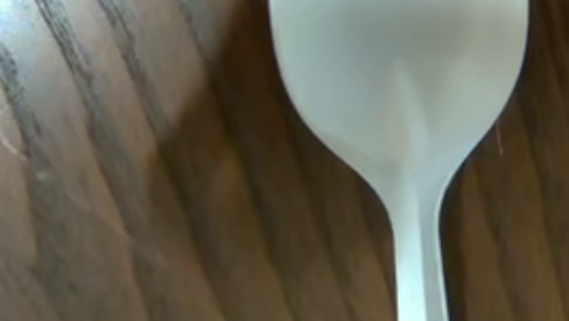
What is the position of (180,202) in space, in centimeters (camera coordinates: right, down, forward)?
(-1.9, 0.7, 12.9)

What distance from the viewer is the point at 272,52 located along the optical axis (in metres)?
0.12

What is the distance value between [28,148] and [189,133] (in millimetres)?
29

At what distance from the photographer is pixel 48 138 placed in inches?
4.90

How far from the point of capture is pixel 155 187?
128 mm

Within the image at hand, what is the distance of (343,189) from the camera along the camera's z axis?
127 mm

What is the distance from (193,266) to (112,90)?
3.8 cm

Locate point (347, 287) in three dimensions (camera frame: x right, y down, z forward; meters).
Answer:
(0.012, 0.024, 0.137)

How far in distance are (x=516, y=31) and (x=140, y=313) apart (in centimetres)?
8.9

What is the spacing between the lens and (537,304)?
0.14 metres

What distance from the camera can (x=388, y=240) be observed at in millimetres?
132

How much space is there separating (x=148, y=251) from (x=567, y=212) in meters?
0.08

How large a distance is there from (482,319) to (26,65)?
0.321 ft

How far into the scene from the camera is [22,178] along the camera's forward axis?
0.13m

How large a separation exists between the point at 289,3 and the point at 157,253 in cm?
5.8

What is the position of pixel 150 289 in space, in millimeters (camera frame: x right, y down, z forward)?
(-26, 25, 139)

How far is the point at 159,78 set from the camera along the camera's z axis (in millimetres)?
118

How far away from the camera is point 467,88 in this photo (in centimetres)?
10.8
